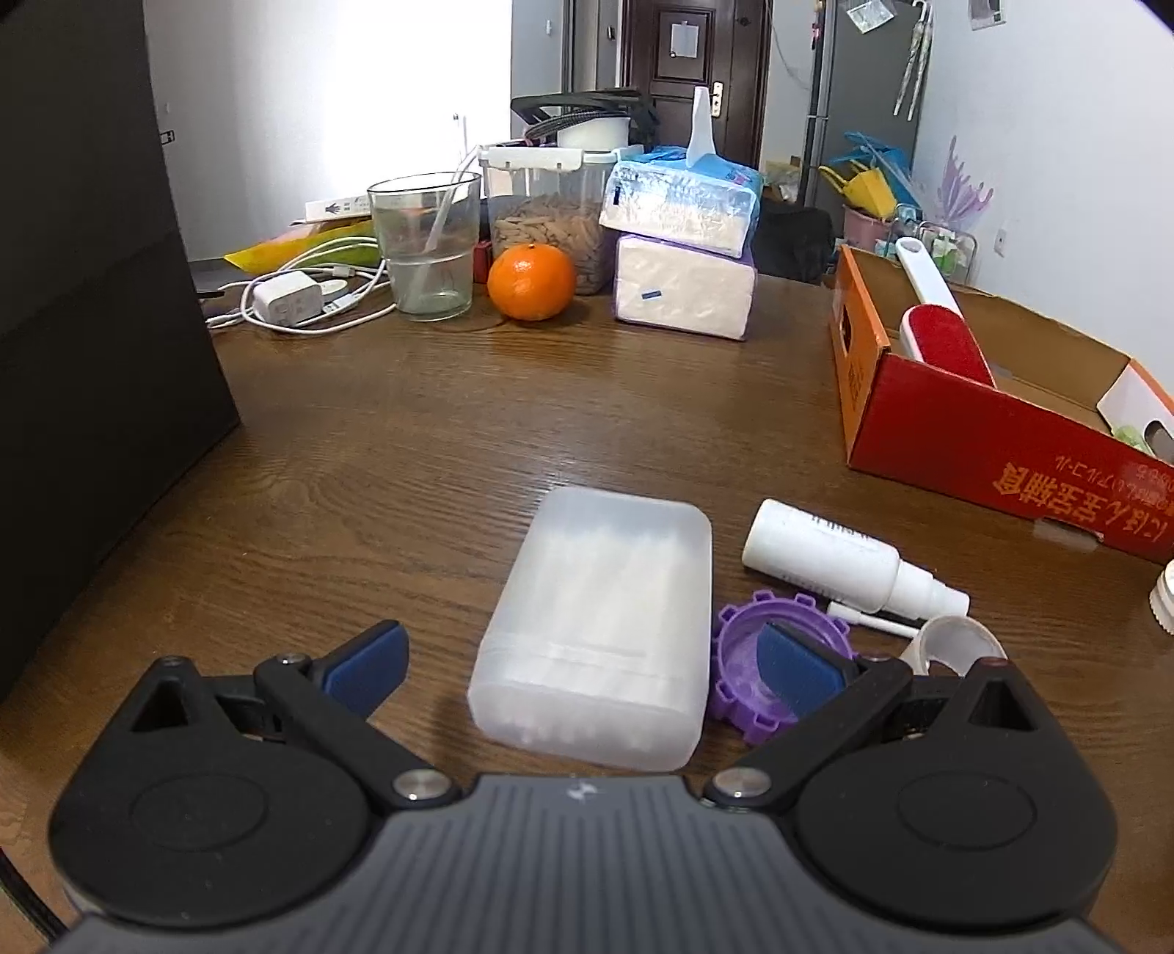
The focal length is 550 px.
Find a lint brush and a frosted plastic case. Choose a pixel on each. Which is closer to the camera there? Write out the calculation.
Lint brush: at (940, 323), depth ≈ 30.1 cm
Frosted plastic case: at (599, 635), depth ≈ 14.5 cm
Depths: 14.5 < 30.1
Closer to the camera: frosted plastic case
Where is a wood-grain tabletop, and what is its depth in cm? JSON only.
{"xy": [456, 441], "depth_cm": 27.8}
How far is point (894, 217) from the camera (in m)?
1.79
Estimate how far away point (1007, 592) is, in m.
0.20
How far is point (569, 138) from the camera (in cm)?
37.5
